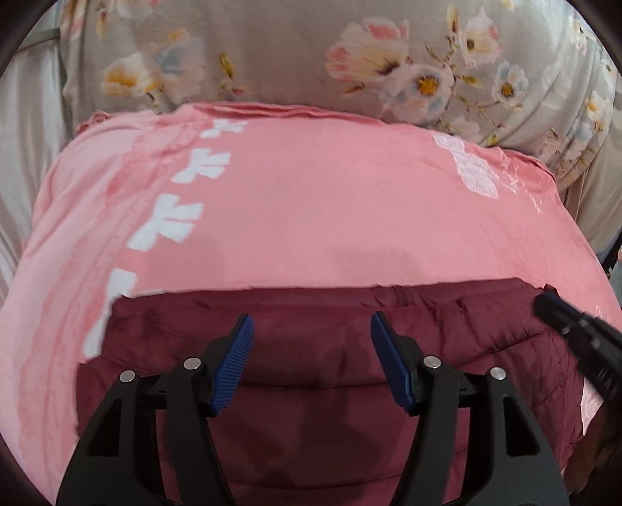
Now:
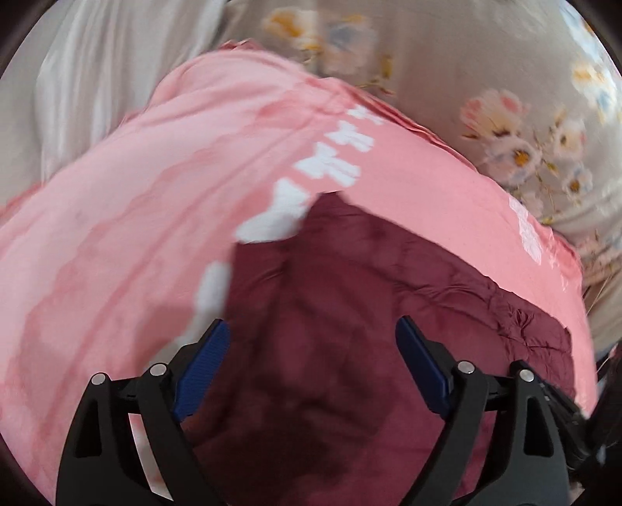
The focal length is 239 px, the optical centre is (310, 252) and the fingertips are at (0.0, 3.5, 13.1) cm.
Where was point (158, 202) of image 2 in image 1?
[43, 336]
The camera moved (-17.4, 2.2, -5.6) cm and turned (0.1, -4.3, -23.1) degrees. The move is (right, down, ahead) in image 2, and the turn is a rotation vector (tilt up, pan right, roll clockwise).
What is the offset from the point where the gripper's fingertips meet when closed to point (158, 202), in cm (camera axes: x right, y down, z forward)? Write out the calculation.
In image 1: (43, 336)
Lens distortion: too large to triangulate
Estimated depth ≈ 21.5 cm
Right of the camera ≈ -16.4 cm
Down from the camera ≈ -5.3 cm
Offset = (right, down, depth) - fingertips = (-16.4, -5.3, 21.5) - (0.0, 3.5, 13.1) = (-16.4, -8.8, 8.4) cm
Between the fingers? no
